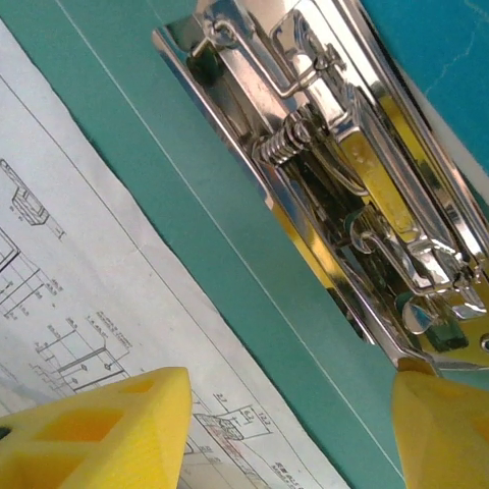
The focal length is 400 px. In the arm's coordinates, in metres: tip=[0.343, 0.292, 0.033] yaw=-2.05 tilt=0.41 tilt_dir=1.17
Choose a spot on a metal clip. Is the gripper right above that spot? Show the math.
Metal clip: pixel (372, 205)
Where the gripper would land: (315, 347)
Error right in the picture ~ 0.012 m
Error up in the picture ~ 0.044 m
Picture right, in the arm's axes = (cos(yaw), sin(yaw)) = (cos(-2.05), sin(-2.05)) = (-0.461, -0.887)
Picture up, in the arm's axes = (-sin(yaw), cos(yaw)) = (0.887, -0.461)
Move = error right * picture right + error up * picture up = 0.012 * (-0.461, -0.887) + 0.044 * (0.887, -0.461) = (0.033, -0.031) m
Goal = tip + move = (0.343, 0.292) + (0.033, -0.031) = (0.376, 0.261) m
Distance to move = sqrt(0.033**2 + (-0.031)**2) = 0.045 m
Lined up (within 0.02 m)? 0.045 >= 0.02, so no
